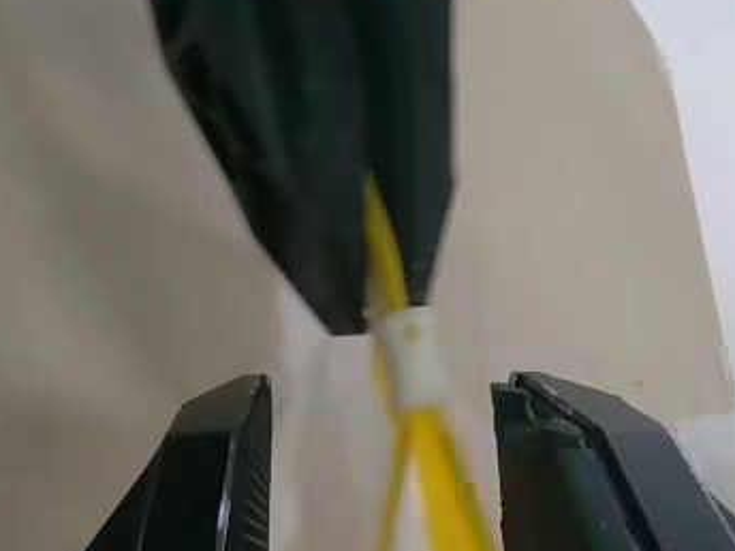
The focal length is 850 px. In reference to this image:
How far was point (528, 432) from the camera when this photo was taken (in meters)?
0.08

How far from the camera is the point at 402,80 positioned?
0.11 m

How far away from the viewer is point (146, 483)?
7.0cm

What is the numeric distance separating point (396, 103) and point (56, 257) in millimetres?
105

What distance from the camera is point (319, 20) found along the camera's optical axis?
0.11m

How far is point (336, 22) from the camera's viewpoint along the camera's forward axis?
0.349 ft

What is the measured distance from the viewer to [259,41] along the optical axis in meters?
0.11

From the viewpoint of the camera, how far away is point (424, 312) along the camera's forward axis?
0.12 m

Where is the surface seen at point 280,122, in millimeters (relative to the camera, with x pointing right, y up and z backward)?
(-11, 20, -109)

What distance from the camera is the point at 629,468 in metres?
0.07

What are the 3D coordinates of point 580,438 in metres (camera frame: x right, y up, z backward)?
(0.019, -0.015, -0.076)

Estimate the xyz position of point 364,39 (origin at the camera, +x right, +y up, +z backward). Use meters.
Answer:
(-0.001, 0.029, -0.107)

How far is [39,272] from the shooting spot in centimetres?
17.6
